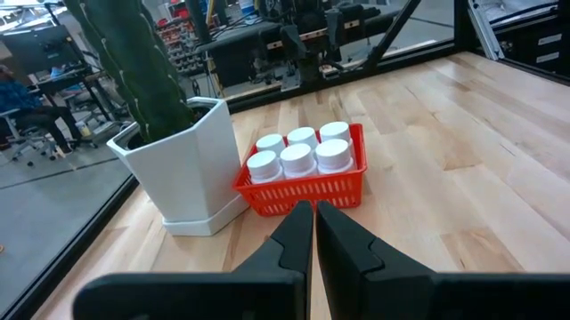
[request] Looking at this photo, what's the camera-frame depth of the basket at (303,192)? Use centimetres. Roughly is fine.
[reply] 35 centimetres.
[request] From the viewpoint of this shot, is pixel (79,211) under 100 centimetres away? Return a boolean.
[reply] False
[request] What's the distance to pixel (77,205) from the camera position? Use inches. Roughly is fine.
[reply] 98 inches.
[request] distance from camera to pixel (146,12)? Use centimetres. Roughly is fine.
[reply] 29 centimetres.
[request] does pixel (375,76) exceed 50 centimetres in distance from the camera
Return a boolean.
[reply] True
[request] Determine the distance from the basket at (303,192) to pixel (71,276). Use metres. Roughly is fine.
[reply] 0.34 metres.
